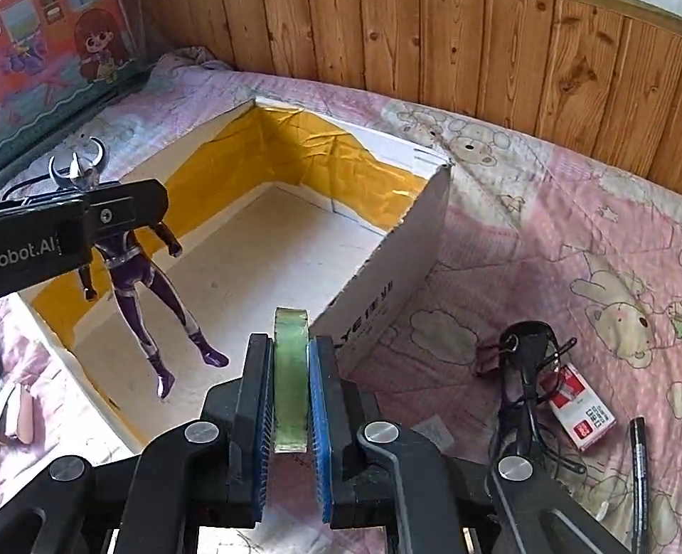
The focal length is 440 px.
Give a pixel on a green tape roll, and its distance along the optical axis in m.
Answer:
[290,371], 0.115 m

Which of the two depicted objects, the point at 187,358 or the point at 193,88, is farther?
the point at 193,88

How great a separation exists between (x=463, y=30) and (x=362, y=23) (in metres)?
0.15

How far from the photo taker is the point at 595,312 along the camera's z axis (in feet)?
1.21

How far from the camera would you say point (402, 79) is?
1.974 ft

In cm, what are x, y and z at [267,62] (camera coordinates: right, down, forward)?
(-12.4, -37.6, 69.5)

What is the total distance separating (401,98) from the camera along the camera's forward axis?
626 millimetres

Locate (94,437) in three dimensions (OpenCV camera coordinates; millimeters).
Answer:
(-200, 141, 308)

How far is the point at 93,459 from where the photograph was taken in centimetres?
29.5

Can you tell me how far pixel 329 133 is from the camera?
39.1 cm

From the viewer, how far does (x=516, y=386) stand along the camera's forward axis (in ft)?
1.09

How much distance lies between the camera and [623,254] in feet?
1.36

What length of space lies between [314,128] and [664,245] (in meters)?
0.43

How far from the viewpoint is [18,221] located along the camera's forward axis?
0.267ft

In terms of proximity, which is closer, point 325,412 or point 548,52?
point 325,412

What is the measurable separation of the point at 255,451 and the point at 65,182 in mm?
141

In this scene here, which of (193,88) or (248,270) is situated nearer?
(248,270)

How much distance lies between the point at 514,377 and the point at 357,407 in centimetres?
28.5
